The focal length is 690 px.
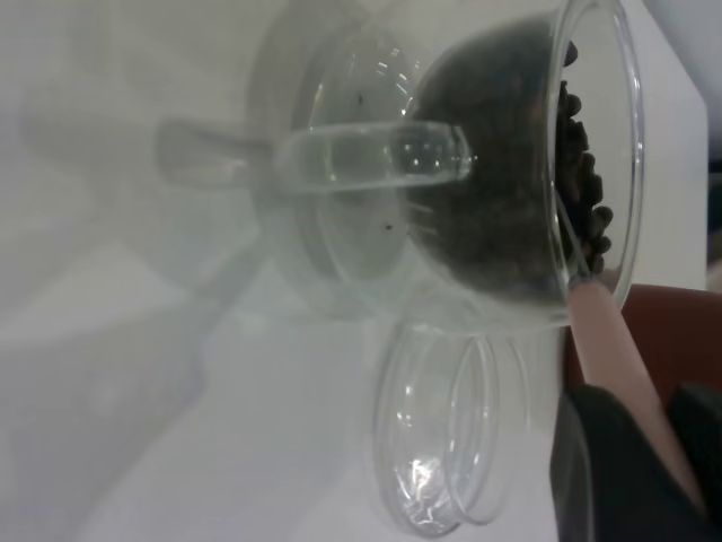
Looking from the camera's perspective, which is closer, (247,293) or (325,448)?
(247,293)

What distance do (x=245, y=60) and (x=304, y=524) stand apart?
139 millimetres

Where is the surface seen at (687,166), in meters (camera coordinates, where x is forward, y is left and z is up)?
(0.759, -0.347, 0.123)

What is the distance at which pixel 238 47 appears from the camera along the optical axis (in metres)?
0.19

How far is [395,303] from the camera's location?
25.7 centimetres

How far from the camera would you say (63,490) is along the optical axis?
0.15 meters

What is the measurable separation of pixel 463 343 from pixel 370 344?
7.2cm

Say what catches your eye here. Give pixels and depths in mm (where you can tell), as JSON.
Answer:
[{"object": "pink spoon", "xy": [615, 340]}, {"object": "coffee cup", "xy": [474, 169], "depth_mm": 173}]

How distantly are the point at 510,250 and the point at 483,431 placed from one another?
171 mm

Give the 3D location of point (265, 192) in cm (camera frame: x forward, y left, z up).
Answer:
(19.8, 3.0, 2.5)

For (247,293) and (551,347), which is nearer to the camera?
(247,293)

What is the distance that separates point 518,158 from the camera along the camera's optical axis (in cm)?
16.5

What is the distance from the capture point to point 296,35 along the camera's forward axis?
20.9 cm

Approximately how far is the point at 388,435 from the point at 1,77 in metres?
0.17

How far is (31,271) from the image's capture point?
141mm

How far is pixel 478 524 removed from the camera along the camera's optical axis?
0.31m

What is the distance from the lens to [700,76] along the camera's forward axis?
0.79m
